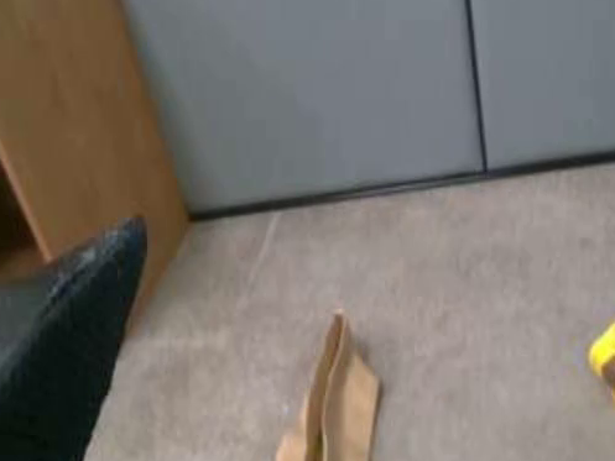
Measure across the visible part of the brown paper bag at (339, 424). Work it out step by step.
True size ≈ 8.2 cm
Edge pixels: (302, 409), (372, 438)
Size in pixels = √((372 − 302)² + (438 − 409)²) = 76 px
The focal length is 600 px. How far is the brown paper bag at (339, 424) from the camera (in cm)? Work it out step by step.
Distance = focal length × true size ÷ size in pixels = 600 × 8.2 ÷ 76 = 64.7 cm
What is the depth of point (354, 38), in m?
0.920
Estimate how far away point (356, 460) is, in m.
0.639
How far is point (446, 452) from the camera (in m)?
0.618
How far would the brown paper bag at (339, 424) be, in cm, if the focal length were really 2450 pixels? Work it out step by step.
Distance = focal length × true size ÷ size in pixels = 2450 × 8.2 ÷ 76 = 264.3 cm
